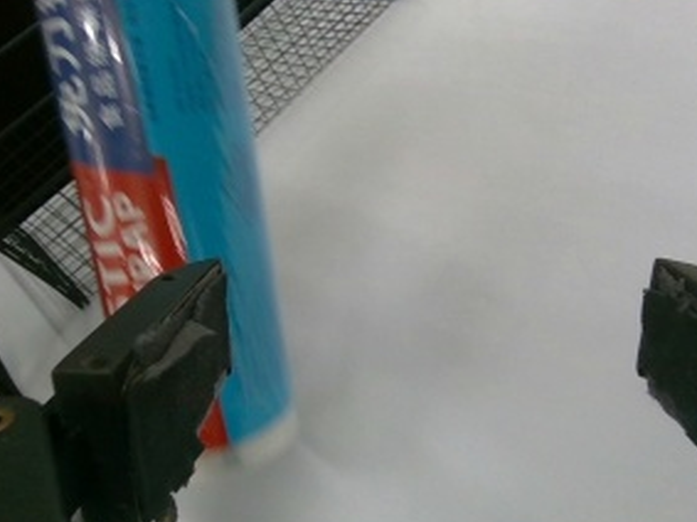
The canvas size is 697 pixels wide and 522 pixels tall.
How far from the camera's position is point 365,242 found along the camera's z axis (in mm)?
311

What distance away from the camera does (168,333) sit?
0.258 feet

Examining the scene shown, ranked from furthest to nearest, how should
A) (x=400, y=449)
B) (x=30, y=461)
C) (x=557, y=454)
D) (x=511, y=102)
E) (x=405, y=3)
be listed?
1. (x=405, y=3)
2. (x=511, y=102)
3. (x=400, y=449)
4. (x=557, y=454)
5. (x=30, y=461)

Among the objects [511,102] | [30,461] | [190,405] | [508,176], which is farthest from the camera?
[511,102]

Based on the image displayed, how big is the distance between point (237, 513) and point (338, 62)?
33.6 centimetres

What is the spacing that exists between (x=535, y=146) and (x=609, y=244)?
8.1 centimetres

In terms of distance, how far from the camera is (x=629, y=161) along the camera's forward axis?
0.27 m

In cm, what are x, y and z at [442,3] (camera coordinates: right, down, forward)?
(7.6, -20.9, 42.6)

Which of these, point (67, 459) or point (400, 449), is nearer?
point (67, 459)

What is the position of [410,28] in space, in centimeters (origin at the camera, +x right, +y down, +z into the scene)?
(5.0, -18.6, 42.3)

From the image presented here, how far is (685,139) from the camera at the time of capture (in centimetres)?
26.2

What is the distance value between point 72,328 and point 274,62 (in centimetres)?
27.0

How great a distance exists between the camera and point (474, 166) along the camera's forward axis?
12.22 inches

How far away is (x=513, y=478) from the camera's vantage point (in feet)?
0.68

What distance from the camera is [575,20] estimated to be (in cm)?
35.0

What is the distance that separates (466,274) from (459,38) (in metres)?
0.21

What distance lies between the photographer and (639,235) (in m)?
0.24

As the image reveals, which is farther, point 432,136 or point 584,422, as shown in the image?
point 432,136

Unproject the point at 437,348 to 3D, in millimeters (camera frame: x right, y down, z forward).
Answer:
(43, 42, 253)

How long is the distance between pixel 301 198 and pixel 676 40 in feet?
0.82

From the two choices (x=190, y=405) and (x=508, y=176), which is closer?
(x=190, y=405)

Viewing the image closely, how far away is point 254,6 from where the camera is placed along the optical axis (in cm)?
54.8

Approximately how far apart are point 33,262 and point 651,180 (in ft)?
1.39
